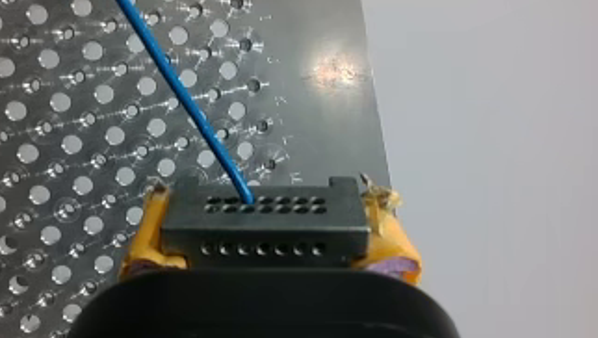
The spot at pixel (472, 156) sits 14 in from the camera.
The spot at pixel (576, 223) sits 15 in from the camera.
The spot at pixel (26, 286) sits 10 in from the camera.
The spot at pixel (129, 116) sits 10 in from the camera.
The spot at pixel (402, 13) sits 13 in from the camera.
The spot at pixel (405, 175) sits 13 in from the camera.
